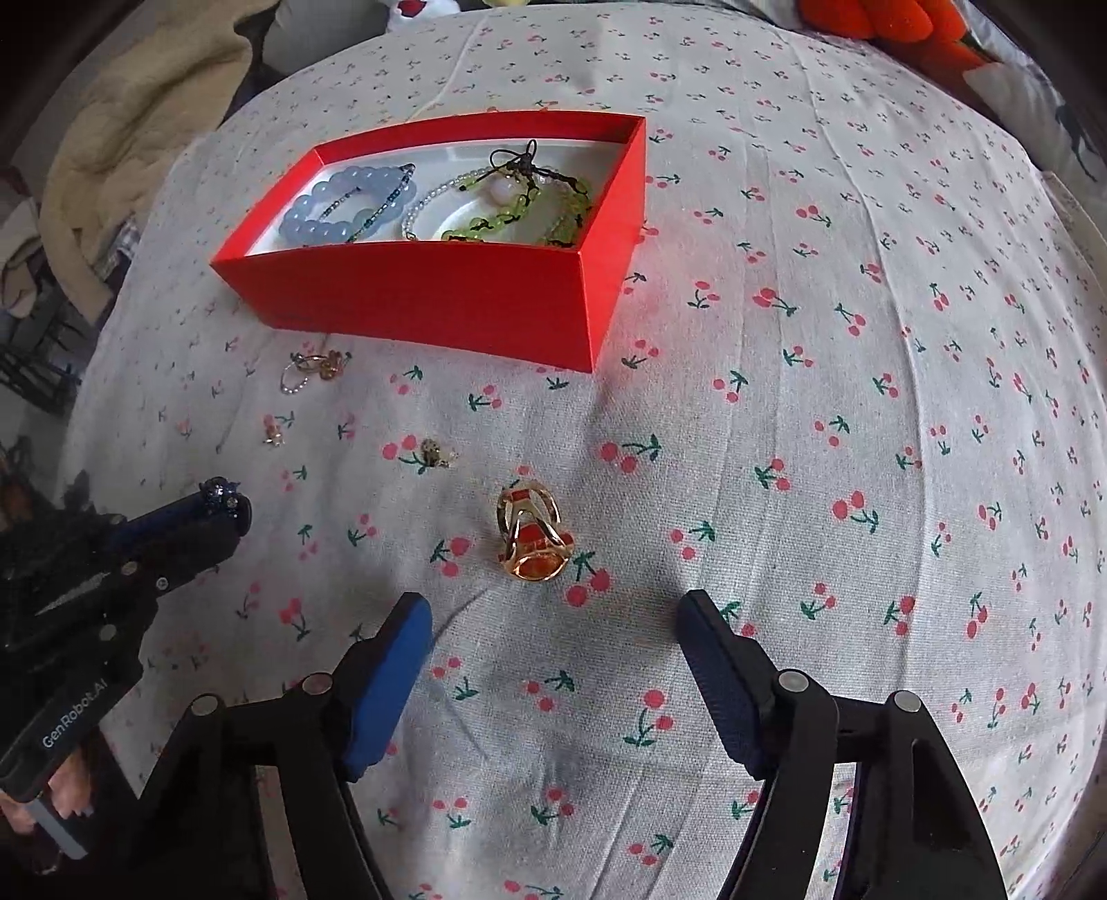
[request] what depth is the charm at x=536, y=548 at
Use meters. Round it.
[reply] 0.12m
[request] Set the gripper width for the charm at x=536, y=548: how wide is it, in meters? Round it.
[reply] 0.02m
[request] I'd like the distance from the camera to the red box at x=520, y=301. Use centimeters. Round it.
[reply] 11cm
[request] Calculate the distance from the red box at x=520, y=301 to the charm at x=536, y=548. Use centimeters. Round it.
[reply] 7cm
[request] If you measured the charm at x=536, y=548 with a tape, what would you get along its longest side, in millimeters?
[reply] 30mm
